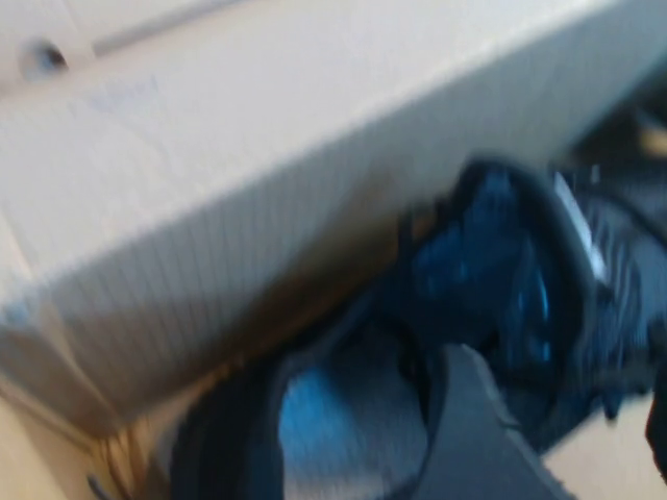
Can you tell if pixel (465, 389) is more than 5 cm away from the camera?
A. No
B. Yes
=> B. Yes
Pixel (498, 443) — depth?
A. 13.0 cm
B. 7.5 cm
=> B. 7.5 cm
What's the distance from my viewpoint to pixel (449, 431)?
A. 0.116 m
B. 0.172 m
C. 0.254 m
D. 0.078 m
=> D. 0.078 m
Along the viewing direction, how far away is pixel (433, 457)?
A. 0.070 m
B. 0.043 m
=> A. 0.070 m
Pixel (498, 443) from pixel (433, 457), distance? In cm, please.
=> 1.0 cm
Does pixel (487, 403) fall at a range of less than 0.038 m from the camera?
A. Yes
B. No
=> B. No
